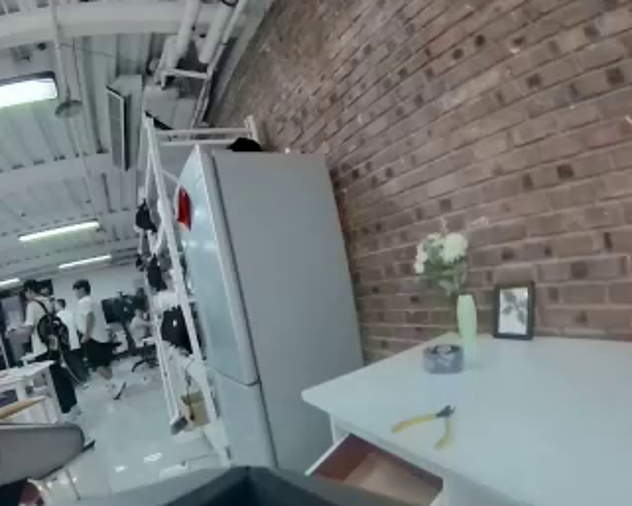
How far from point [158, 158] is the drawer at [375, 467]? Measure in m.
~1.56 m.
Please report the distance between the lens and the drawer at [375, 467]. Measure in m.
~0.59 m.
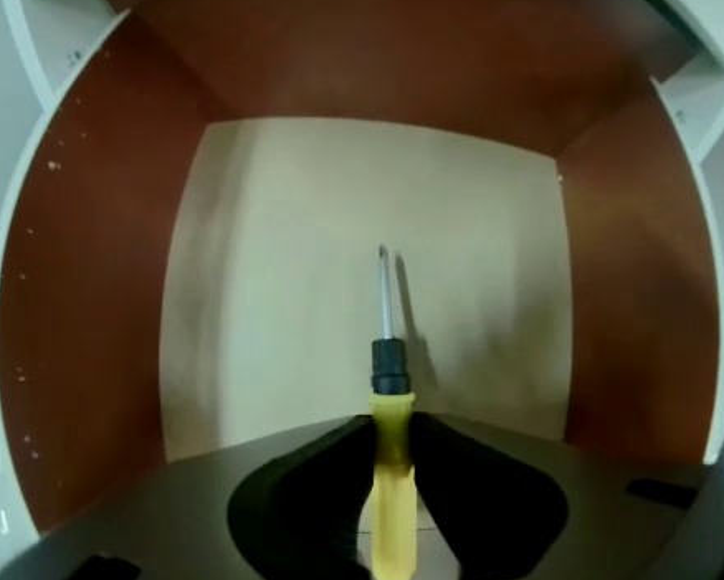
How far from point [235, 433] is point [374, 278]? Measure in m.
~0.12 m.
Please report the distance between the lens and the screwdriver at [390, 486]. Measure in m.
~0.09 m.
